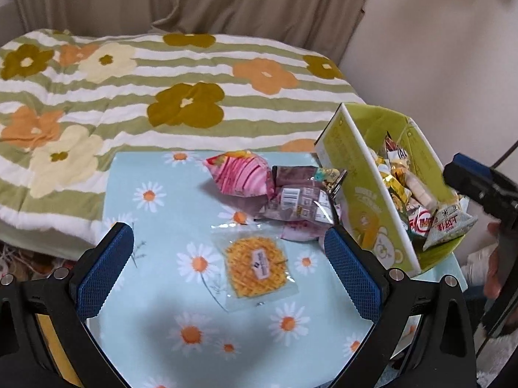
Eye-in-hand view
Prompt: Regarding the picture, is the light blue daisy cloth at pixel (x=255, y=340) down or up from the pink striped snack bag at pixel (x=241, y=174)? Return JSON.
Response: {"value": "down"}

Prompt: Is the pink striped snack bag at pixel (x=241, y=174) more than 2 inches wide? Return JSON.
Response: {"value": true}

